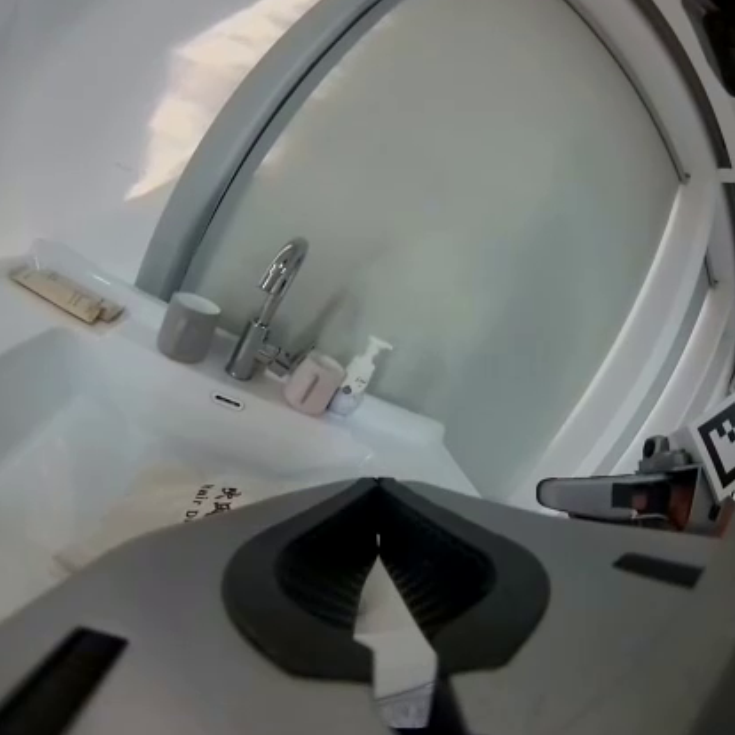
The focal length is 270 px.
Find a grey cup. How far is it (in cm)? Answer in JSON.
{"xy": [189, 325], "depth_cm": 35.4}
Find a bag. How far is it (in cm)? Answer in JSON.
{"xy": [210, 501], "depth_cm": 28.2}
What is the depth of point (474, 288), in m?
0.73
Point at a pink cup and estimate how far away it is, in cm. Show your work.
Location: (315, 384)
Edges: (293, 371), (334, 397)
Apparent size = sqrt((334 - 293)^2 + (397 - 371)^2) = 49 px
True size: about 8.5 cm
Depth = focal length * true size / apparent size = 270 * 8.5 / 49 = 46.8 cm
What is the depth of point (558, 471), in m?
1.02
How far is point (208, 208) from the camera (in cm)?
49.8
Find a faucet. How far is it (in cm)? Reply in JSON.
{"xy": [245, 350], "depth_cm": 42.7}
